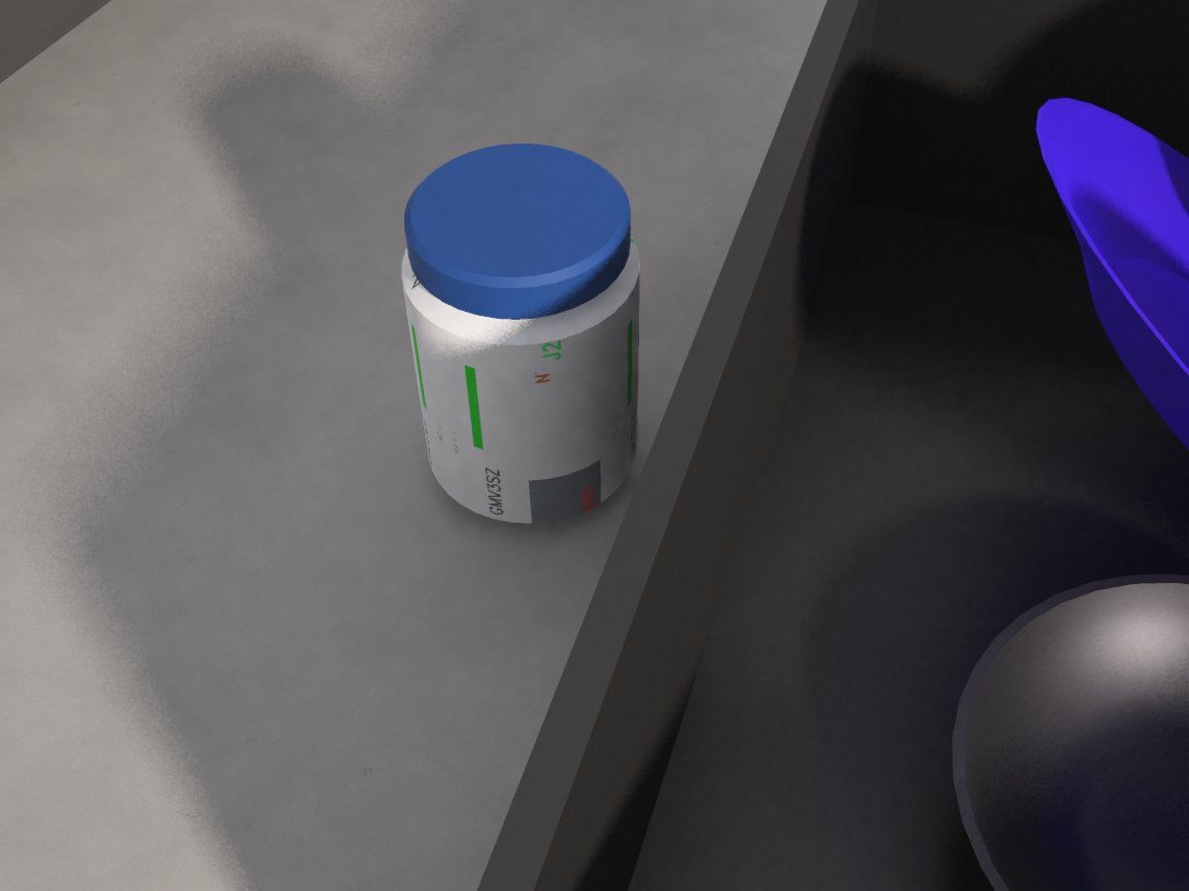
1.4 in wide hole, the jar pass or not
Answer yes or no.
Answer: No
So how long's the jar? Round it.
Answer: 4 in
